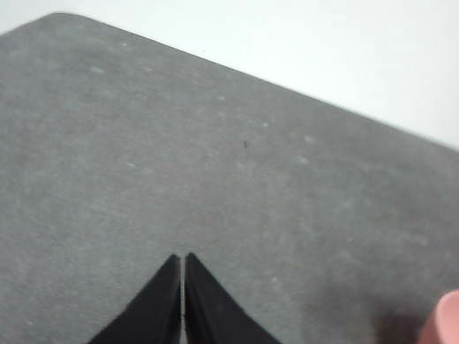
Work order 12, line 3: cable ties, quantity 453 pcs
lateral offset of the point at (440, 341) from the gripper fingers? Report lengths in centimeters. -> 14.9 right
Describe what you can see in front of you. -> I see a mostly bare, dark grey surface with a few light specks and marks on it, and a plain white area beyond its far edge. Dark, pointed parts that look like my gripper reach up from the bottom of the view. A pinkish-red object is partly visible in the bottom right corner.
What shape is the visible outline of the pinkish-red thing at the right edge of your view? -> Rounded
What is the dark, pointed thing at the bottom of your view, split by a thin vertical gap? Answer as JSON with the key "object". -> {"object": "gripper fingers"}
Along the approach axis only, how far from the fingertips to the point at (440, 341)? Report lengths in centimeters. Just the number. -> 7.9
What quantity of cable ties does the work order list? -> 453 pcs
